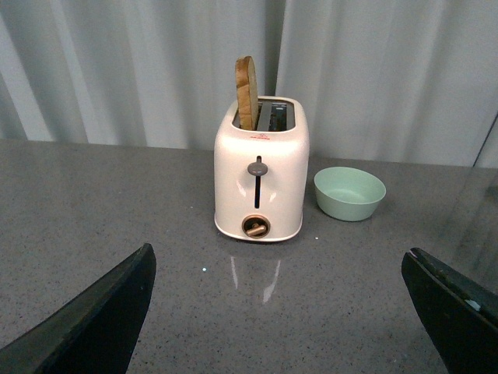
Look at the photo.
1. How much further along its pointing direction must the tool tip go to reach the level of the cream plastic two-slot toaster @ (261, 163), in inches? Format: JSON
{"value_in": 10.2}
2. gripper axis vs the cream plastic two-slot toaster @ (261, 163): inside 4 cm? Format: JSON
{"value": false}
